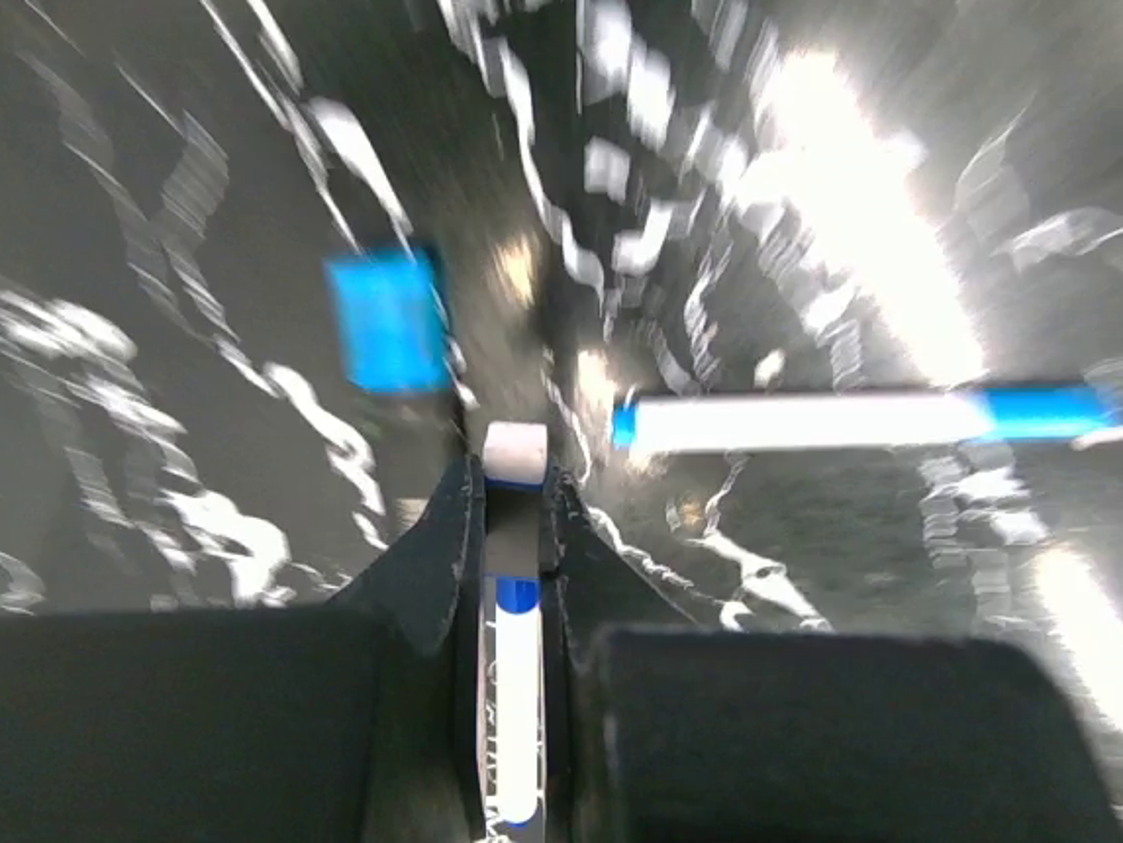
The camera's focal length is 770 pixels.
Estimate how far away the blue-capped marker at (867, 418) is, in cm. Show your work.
Real size: about 1.6 cm
Endpoints: (867, 391), (869, 447)
Size in the image = sqrt((869 - 867)^2 + (447 - 391)^2) = 56 px
Distance from the camera = focal length * real size / size in the image = 770 * 1.6 / 56 = 22.0 cm
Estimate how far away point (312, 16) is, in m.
0.20
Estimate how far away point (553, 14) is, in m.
0.19
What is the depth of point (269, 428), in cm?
23.9
